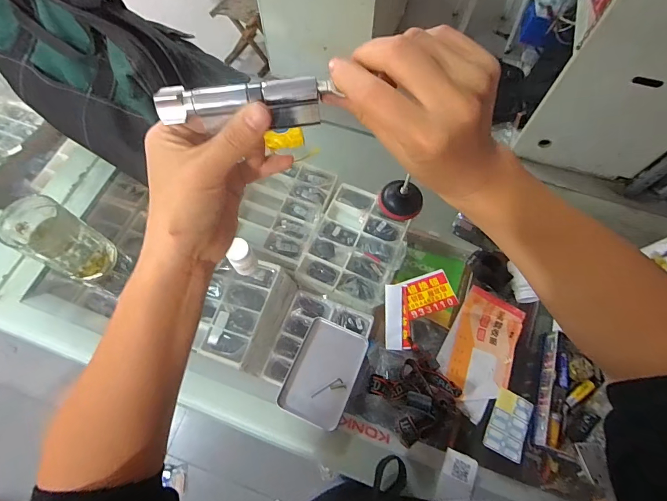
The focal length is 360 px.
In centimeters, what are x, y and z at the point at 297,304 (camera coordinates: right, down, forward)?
(-7.6, 11.4, 75.4)

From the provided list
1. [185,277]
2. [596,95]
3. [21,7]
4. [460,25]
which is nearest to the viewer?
[185,277]

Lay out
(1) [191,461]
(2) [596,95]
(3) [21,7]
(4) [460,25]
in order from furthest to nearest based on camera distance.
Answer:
1. (4) [460,25]
2. (2) [596,95]
3. (1) [191,461]
4. (3) [21,7]

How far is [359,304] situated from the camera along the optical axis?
0.71 meters

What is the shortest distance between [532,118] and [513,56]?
56.7 cm

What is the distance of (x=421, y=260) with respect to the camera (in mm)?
902

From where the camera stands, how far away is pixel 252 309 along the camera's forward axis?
64.9 cm

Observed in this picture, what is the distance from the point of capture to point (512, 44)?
1.86 m

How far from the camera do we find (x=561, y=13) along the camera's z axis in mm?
1551

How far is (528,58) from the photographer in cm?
182.4

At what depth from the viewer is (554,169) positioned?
6.008ft

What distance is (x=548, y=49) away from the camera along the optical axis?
1.65 m

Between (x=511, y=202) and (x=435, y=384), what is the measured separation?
335mm

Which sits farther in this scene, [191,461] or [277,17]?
[277,17]

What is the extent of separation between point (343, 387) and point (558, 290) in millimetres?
325

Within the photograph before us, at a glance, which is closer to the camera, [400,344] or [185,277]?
[185,277]

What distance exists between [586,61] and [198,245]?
1839mm

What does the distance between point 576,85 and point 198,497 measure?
218.9 centimetres

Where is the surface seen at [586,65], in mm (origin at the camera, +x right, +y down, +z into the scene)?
(1042, -763, 1470)

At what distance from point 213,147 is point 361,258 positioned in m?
0.56

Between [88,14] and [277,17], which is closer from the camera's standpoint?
[88,14]

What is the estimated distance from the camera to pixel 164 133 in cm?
21.2

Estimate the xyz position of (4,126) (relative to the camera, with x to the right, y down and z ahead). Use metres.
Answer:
(-0.897, -0.337, 0.971)
